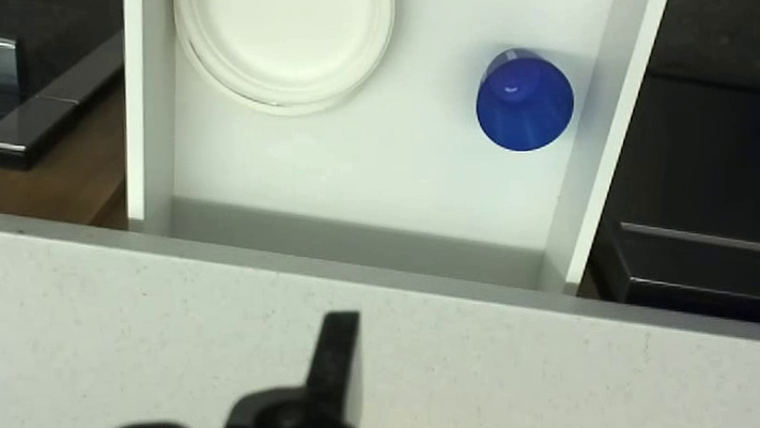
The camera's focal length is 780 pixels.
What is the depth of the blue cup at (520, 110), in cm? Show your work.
Physical size ≈ 7.6 cm
Endpoints: (502, 147), (546, 59)
Size in pixels = √((546 - 502)² + (147 - 59)²) = 98 px
Depth = focal length · physical size / size in pixels = 780 · 7.6 / 98 = 60.5 cm
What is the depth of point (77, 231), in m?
0.61
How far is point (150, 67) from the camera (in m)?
0.62
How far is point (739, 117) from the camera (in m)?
1.17
